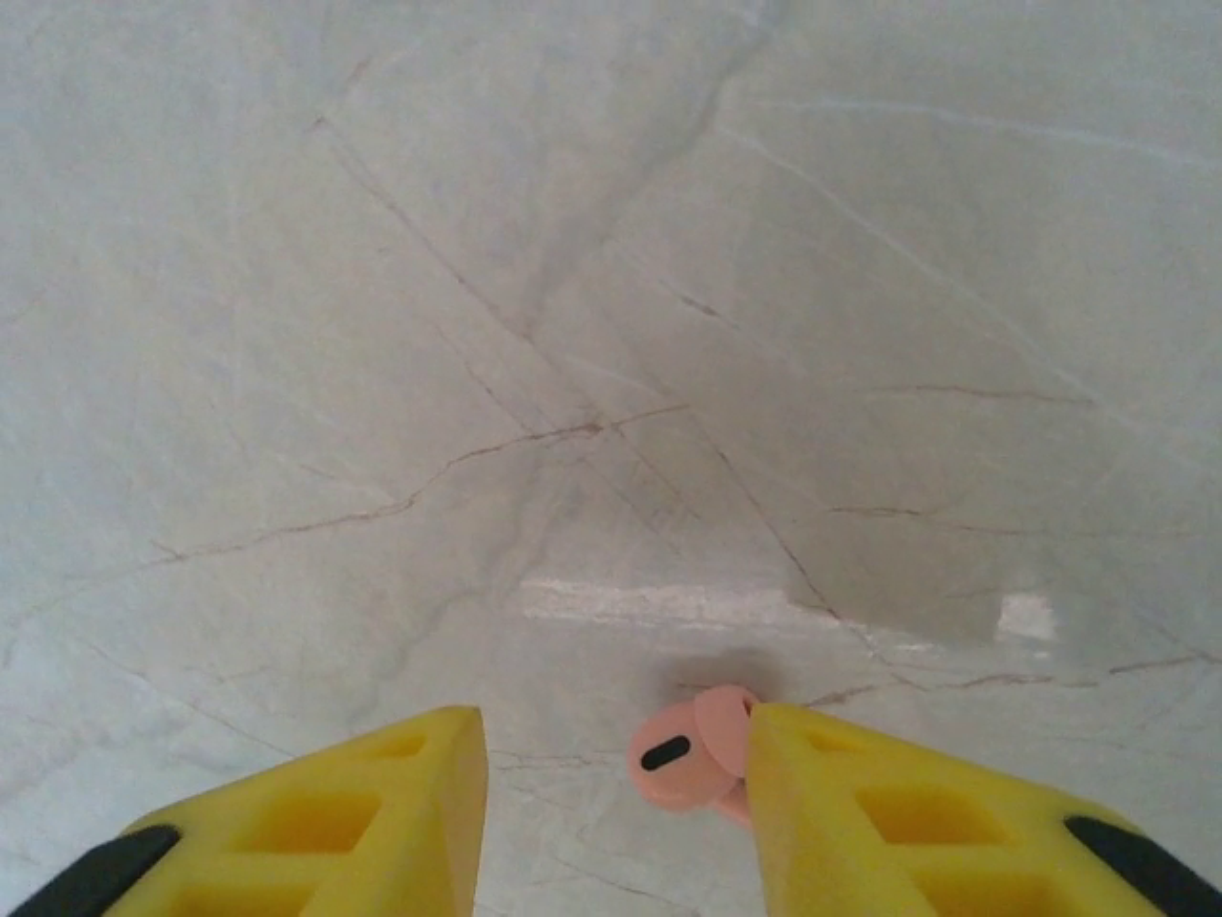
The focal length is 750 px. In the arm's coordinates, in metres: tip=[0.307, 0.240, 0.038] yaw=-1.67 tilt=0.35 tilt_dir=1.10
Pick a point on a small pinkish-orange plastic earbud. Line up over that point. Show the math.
Small pinkish-orange plastic earbud: at (690, 753)
Where the gripper would land: (668, 631)
Gap right in the image ≈ 0.005 m
Gap up in the image ≈ -0.015 m
Image right, in the arm's axes = (cos(yaw), sin(yaw)) = (cos(-1.67), sin(-1.67)) = (-0.099, -0.995)
Image up, in the arm's axes = (-sin(yaw), cos(yaw)) = (0.995, -0.099)
Move = gap right × image right + gap up × image up = 0.005 × (-0.099, -0.995) + (-0.015) × (0.995, -0.099) = (-0.015, -0.003) m
Goal = tip + move = (0.307, 0.240) + (-0.015, -0.003) = (0.292, 0.237) m
Length of the move = √((-0.015)² + (-0.003)²) = 0.015 m
Lined up before moving (within 0.02 m)? 0.015 < 0.02, so yes
